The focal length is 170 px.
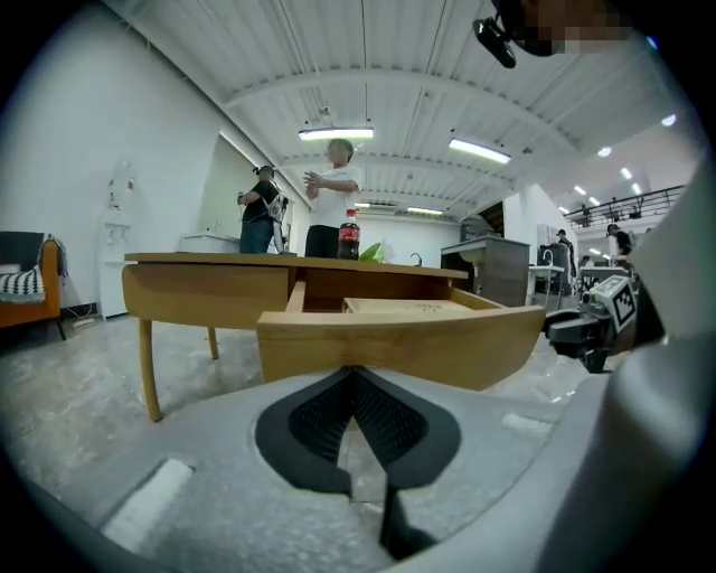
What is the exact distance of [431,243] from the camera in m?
5.271

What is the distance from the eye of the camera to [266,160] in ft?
9.823

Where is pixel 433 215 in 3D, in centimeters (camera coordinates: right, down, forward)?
(265.2, -232.7, 514.7)

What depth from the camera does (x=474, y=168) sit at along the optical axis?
2.856 meters

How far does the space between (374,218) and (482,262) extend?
4.719 meters

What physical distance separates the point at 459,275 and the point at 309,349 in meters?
0.368

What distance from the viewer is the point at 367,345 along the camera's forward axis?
11.4cm

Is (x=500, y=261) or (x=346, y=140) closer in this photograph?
(x=500, y=261)

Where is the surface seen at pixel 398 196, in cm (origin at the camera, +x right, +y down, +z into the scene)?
(135.7, -269.8, 473.7)

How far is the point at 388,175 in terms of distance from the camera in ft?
12.517

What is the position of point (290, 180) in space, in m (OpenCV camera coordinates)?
(-1.673, -2.730, 3.883)

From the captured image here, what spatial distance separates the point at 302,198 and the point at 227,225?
3.268 meters

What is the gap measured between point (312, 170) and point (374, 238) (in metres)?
2.774

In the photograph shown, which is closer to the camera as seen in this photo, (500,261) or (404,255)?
(500,261)

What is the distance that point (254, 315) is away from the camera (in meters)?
0.276

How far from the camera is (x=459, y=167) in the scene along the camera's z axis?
2.911m

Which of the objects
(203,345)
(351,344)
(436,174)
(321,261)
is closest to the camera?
(351,344)

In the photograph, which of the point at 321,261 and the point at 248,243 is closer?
the point at 321,261

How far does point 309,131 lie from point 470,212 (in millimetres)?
5070

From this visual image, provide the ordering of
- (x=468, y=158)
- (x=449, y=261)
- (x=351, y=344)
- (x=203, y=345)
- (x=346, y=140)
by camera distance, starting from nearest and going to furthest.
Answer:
(x=351, y=344)
(x=203, y=345)
(x=346, y=140)
(x=449, y=261)
(x=468, y=158)

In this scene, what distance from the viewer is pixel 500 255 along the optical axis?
0.999 meters

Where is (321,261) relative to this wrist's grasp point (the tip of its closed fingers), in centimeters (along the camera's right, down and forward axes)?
(-6.0, -9.1, 15.5)

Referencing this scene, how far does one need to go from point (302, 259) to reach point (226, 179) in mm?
3215

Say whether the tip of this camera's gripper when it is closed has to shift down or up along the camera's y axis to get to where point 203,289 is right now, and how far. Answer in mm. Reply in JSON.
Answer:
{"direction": "up", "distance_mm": 45}

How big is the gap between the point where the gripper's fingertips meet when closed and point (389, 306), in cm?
14.8

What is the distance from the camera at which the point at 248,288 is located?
26.7 centimetres

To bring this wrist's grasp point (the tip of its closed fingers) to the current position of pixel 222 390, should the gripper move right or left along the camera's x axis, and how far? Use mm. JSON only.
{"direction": "left", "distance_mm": 473}
